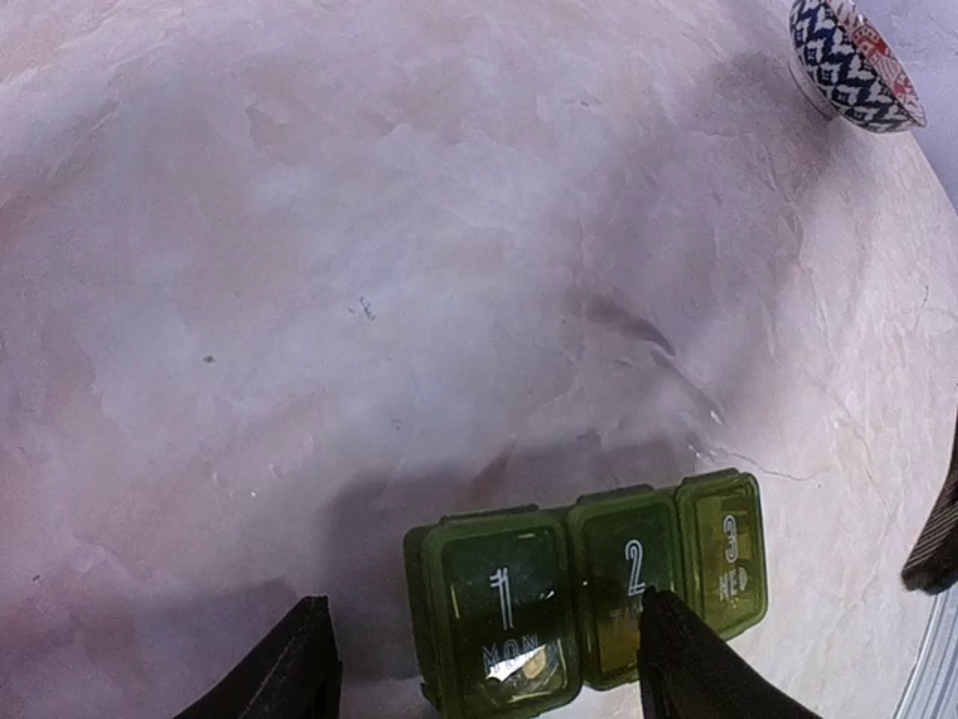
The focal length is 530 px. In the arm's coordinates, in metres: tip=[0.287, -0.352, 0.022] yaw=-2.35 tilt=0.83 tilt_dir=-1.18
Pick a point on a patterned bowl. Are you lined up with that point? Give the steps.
Patterned bowl: pixel (843, 66)
Spot straight below the gripper: (487, 621)
Gap right in the picture ≈ 0.201 m
Gap up in the picture ≈ 0.229 m
Picture right, in the arm's axes = (cos(yaw), sin(yaw)) = (cos(-2.35), sin(-2.35)) = (-0.703, -0.711)
Picture up, in the arm's axes = (-sin(yaw), cos(yaw)) = (0.711, -0.703)
Move = gap right × picture right + gap up × picture up = 0.201 × (-0.703, -0.711) + 0.229 × (0.711, -0.703) = (0.022, -0.304) m
Target = tip + move = (0.287, -0.352) + (0.022, -0.304) = (0.309, -0.656) m
Length of the move = √(0.022² + (-0.304)²) = 0.305 m
Lined up (within 0.02 m)? 0.305 ≥ 0.02, so no
